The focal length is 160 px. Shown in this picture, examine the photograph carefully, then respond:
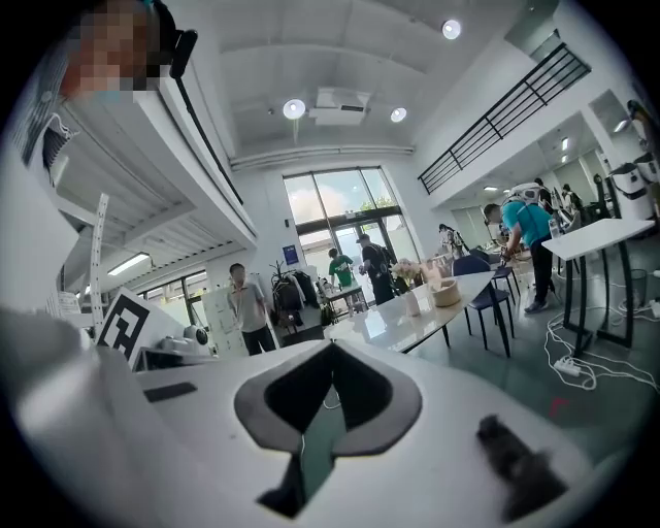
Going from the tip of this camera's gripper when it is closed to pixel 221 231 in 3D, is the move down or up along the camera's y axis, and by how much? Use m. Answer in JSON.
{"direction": "up", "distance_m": 0.732}

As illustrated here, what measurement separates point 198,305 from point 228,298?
2.886 metres

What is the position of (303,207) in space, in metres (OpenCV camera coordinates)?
(-0.875, -1.655, 4.432)

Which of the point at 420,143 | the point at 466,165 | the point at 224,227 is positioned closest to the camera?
the point at 224,227

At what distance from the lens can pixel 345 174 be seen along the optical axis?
510.1 centimetres

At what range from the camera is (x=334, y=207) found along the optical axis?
4.686 meters

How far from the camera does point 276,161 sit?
12.925ft

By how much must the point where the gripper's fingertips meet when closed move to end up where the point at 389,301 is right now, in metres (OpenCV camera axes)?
(0.484, 0.271, 1.163)

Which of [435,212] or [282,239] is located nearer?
[282,239]

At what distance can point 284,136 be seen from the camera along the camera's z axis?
4.251 m

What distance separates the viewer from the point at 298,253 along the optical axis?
389.4 centimetres

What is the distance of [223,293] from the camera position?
2.878 m

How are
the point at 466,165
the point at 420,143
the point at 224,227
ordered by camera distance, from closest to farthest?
the point at 224,227, the point at 466,165, the point at 420,143

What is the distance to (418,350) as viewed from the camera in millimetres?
1595

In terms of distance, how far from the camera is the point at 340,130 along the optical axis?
15.092ft

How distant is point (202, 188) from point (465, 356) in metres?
3.232

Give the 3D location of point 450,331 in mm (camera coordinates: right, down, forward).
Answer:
(1490, 868, 1629)

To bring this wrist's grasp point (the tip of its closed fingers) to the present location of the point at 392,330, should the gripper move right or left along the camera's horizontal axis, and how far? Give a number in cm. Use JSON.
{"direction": "right", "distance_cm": 29.5}

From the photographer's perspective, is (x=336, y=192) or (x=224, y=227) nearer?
(x=224, y=227)

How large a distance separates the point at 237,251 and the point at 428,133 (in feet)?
23.716

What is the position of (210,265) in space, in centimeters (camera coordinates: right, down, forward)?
(-304.5, 4.8, 330.9)

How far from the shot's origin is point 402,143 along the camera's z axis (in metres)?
5.258

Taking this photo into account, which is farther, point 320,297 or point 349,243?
point 349,243

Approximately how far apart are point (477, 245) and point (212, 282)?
9.773 meters

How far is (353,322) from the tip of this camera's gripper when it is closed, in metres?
1.032

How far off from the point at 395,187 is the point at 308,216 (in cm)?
330.3

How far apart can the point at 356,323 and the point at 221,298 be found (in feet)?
10.326
